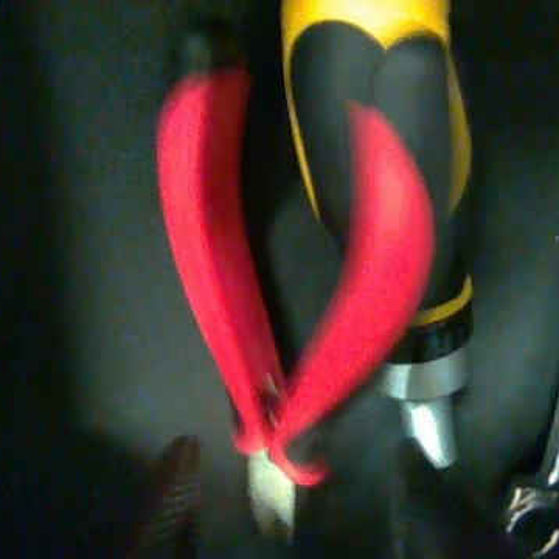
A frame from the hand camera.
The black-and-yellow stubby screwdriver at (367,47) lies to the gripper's right.
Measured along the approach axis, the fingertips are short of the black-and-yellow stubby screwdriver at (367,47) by 0.01 m.
